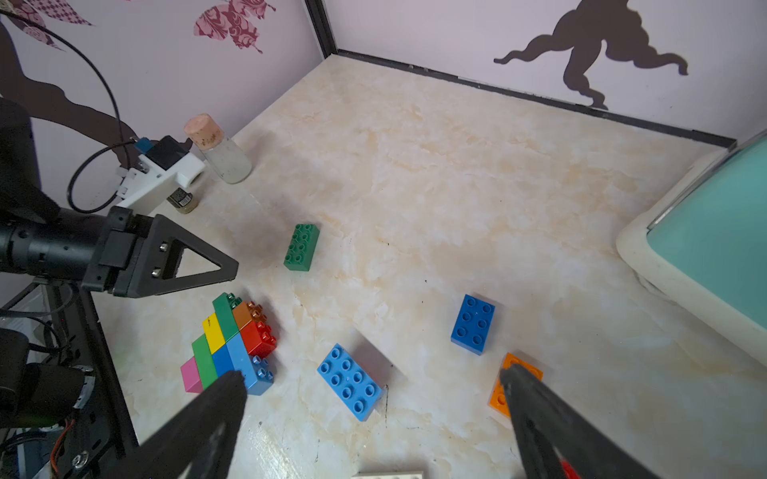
In the wrist camera view, aligning the jaws with the orange brick at pixel [496, 403] takes a move of 11.5 centimeters right and 16.2 centimeters down.
In this image, the blue six-stud brick at pixel [475, 315] sits on the gripper's right.
The range from the camera to the blue six-stud brick at pixel [475, 315] is 29.4 centimeters.
